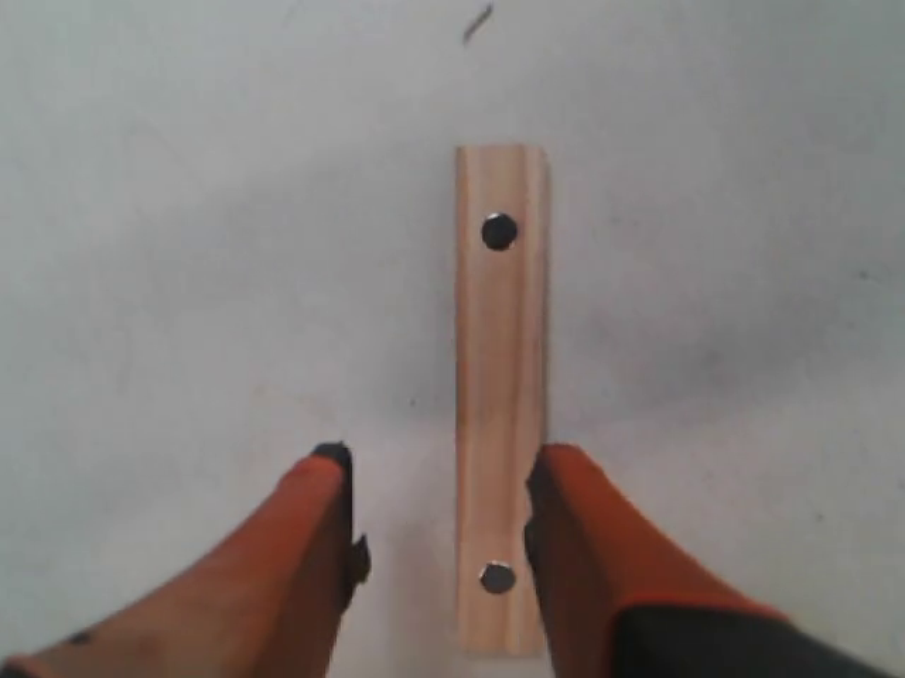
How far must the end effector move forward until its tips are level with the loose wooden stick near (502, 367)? approx. 3.3 cm
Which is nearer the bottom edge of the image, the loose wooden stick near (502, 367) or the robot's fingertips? the robot's fingertips
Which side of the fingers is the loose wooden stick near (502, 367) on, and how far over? right: 1.2 cm
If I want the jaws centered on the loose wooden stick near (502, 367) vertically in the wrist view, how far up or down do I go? up: 0.8 cm
